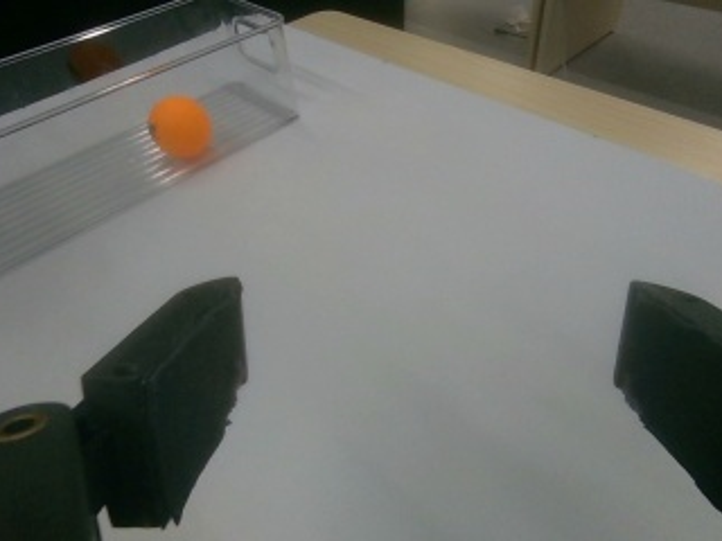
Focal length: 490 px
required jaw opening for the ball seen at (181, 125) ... 0.038 m
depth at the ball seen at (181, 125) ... 0.318 m
